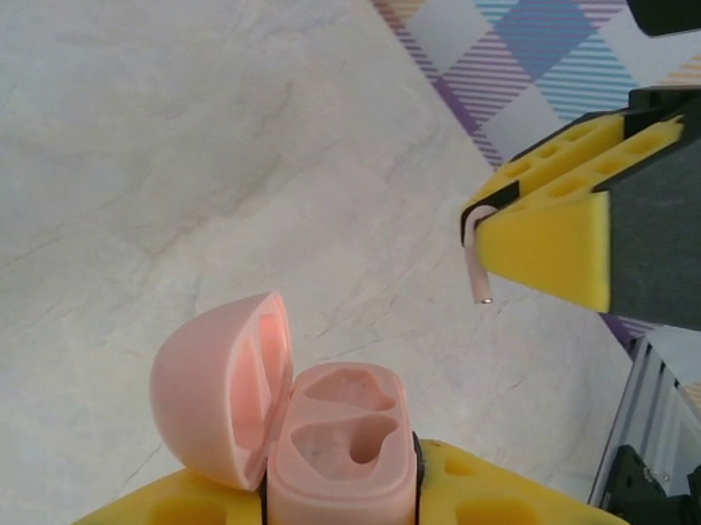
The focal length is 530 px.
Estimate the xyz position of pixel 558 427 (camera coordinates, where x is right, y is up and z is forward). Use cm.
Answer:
(19.1, -15.3, 48.2)

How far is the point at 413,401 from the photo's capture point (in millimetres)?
386

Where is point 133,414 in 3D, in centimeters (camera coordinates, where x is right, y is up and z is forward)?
(-11.0, -7.7, 26.2)

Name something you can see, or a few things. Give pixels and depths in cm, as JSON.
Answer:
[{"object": "pink case", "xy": [334, 489], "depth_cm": 6.2}, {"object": "table", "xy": [119, 154], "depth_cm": 33.1}]

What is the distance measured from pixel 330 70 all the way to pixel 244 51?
103mm

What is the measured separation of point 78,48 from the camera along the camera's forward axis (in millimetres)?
351

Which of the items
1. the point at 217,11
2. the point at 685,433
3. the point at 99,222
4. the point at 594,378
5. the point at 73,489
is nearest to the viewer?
the point at 73,489

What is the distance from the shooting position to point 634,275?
0.144 m

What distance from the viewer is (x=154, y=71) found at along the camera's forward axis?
38.4 cm

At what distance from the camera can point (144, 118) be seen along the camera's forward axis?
0.357 meters

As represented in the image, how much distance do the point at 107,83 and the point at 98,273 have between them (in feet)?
0.476

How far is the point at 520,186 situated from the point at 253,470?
0.139 metres

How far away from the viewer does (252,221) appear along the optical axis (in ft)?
1.223

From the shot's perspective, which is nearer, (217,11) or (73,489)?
(73,489)

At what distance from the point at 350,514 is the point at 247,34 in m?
0.486

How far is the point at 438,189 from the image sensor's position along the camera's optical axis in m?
0.553

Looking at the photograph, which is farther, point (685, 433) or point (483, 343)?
point (685, 433)

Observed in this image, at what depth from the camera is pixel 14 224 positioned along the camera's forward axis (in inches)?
10.65
